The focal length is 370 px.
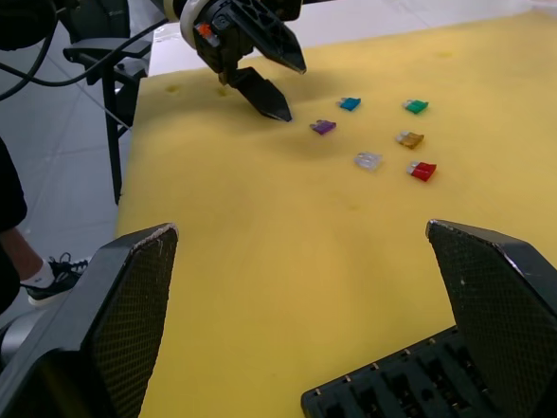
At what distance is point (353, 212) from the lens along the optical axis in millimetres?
272

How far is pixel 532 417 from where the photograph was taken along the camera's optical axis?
6.8 centimetres

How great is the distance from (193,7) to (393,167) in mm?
219

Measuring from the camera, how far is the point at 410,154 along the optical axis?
31.7cm

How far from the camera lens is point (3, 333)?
344mm

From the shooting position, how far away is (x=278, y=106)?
1.198 feet

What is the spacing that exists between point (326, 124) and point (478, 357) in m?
0.287

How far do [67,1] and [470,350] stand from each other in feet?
1.352

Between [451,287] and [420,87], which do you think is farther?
[420,87]

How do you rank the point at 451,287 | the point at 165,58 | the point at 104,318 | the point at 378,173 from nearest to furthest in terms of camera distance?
the point at 104,318 < the point at 451,287 < the point at 378,173 < the point at 165,58

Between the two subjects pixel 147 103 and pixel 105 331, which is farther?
pixel 147 103

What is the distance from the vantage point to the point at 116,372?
0.064 meters

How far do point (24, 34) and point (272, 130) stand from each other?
0.740 feet

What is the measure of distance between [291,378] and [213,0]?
0.301 metres

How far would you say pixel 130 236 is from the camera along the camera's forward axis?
8.5 cm

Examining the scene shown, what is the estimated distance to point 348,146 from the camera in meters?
0.326

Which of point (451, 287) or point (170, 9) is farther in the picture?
point (170, 9)

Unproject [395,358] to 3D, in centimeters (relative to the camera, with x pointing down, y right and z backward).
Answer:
(7.1, 5.5, -18.0)

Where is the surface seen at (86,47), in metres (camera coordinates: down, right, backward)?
(-0.379, -0.451, -0.858)

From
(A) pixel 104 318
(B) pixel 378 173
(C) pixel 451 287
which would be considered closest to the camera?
(A) pixel 104 318

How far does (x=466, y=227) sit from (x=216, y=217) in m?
0.201

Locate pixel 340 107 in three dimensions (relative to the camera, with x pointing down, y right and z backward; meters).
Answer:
(-0.100, 0.061, -0.370)

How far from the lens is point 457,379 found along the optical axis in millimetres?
168
